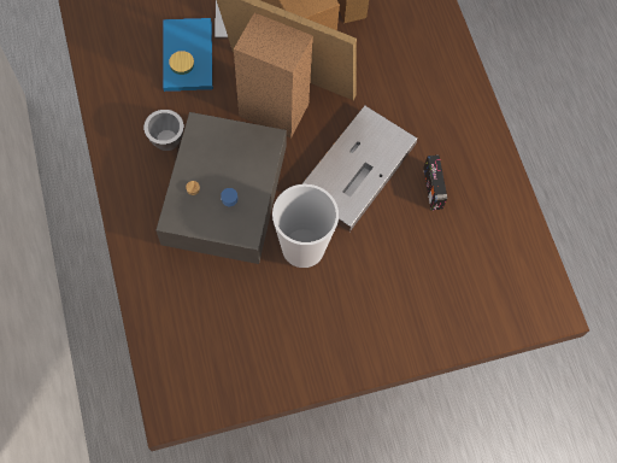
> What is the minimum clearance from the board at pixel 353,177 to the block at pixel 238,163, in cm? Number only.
2.6
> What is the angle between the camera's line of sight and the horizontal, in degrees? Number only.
68
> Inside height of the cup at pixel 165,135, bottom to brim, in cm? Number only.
3.0
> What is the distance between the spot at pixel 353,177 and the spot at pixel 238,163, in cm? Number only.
14.2
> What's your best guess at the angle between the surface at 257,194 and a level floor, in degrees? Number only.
0
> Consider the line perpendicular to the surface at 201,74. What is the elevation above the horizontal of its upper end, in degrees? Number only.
90
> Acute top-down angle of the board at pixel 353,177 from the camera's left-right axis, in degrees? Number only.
55
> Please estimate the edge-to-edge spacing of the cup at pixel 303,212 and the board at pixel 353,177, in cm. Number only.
2.2
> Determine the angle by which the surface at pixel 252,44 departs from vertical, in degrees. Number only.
90
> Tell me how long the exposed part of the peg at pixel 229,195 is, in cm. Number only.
1.0
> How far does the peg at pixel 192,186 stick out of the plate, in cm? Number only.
0.6
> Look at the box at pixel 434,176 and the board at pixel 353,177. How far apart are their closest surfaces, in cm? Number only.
2.5
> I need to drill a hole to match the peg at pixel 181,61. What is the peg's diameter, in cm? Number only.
3.1
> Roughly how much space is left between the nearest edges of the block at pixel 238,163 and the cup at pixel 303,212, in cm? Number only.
1.7
